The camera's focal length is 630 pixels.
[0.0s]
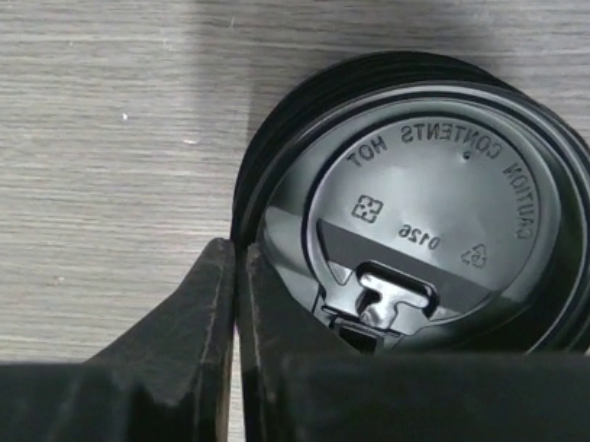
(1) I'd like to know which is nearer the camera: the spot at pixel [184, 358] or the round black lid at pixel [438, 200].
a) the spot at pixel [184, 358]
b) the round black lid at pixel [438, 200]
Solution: a
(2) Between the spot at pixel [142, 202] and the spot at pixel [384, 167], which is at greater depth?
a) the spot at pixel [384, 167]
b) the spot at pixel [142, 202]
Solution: b
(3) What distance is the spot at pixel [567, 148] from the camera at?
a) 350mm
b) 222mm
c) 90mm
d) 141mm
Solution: d
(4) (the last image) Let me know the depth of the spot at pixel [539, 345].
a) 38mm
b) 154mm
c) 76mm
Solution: b
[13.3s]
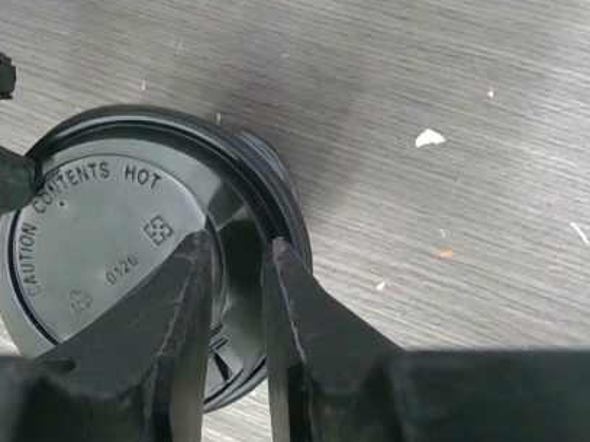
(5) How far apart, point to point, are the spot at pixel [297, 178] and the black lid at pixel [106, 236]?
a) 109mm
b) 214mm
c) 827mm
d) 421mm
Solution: a
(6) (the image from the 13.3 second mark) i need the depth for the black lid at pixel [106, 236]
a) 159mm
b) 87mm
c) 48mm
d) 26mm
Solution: a
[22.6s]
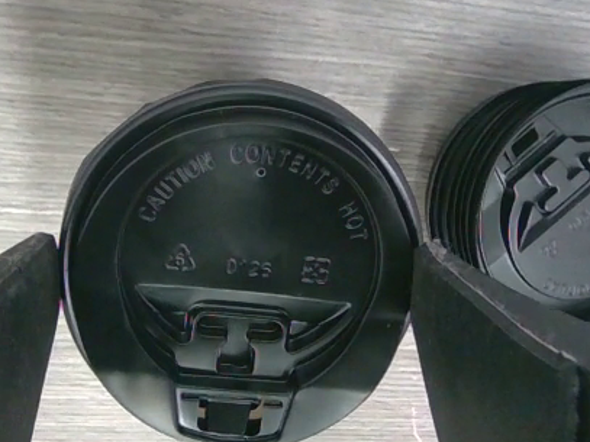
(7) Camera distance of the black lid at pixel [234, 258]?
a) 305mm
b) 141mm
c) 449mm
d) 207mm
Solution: b
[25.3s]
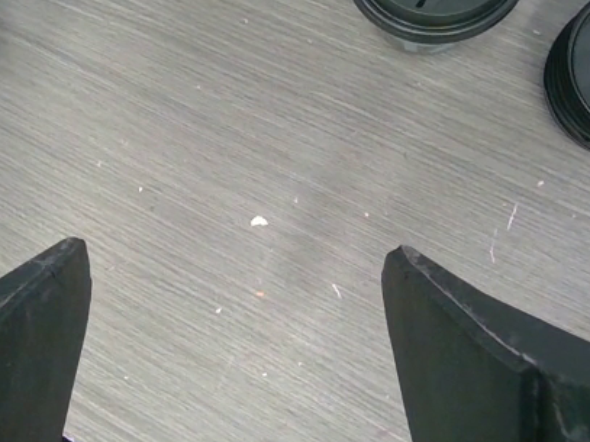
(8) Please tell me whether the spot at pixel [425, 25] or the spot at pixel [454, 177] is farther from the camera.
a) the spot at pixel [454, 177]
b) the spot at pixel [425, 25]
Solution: a
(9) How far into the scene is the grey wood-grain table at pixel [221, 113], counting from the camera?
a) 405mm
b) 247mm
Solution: a
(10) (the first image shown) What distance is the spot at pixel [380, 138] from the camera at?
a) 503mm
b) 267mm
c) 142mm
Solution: c
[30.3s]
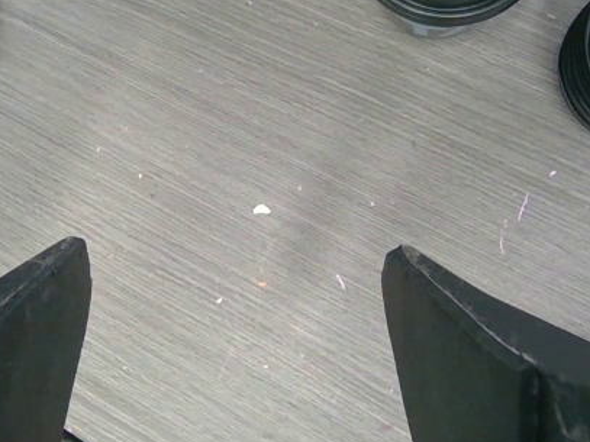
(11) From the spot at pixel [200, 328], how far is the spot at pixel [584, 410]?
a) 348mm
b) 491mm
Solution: a
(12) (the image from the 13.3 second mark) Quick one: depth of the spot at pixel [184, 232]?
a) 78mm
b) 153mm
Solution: b
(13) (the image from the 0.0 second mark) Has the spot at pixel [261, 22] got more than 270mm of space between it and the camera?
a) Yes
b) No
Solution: b
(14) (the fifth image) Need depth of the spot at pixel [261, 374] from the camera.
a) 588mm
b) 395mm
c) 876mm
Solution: b
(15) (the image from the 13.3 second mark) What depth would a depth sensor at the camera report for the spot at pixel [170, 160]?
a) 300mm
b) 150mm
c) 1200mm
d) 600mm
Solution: b
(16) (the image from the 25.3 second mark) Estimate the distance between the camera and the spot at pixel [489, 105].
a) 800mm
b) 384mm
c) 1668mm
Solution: b
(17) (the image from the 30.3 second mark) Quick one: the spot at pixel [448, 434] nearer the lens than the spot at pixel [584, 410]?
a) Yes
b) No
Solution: b
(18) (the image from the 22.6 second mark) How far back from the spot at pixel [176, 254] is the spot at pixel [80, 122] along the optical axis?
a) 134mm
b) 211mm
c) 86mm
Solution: c
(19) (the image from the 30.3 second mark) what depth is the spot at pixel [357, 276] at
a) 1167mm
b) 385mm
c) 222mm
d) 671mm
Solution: b
